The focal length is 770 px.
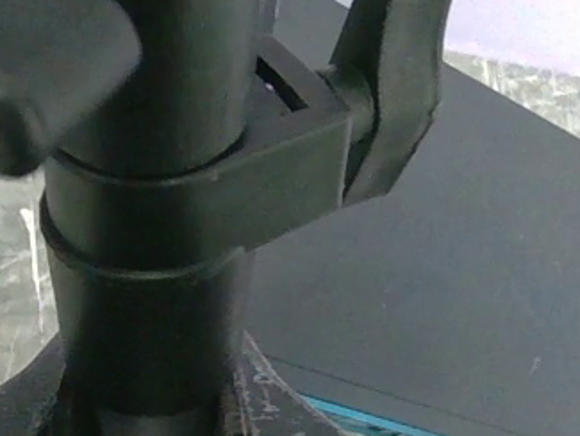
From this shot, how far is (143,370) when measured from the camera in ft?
0.312

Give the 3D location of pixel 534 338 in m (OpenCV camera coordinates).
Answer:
(0.177, 0.089, 0.586)

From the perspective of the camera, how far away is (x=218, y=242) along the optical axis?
87 millimetres

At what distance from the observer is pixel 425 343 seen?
0.520m

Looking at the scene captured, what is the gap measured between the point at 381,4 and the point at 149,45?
33mm

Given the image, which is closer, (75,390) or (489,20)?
(75,390)

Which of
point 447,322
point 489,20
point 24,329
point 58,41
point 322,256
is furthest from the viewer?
point 489,20

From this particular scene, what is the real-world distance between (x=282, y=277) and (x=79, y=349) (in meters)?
0.372

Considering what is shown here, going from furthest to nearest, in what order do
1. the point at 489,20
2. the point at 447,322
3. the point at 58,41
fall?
the point at 489,20 → the point at 447,322 → the point at 58,41

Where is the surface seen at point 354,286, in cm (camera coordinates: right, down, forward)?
(3.9, 4.4, 49.8)

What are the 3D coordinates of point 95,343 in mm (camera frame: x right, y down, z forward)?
(-24, 16, 93)

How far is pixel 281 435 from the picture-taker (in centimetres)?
8.7

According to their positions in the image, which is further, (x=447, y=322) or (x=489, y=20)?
(x=489, y=20)

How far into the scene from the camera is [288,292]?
0.466 meters

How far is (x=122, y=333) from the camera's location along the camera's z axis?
9.1 centimetres

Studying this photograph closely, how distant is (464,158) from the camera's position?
601 mm

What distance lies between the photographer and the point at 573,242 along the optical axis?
0.649 metres

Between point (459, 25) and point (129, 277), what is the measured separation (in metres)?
0.633

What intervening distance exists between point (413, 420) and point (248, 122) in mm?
440

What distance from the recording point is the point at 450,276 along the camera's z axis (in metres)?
0.553

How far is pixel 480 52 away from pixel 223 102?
0.694 meters

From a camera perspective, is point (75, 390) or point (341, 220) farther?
point (341, 220)

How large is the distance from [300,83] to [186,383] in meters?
0.041
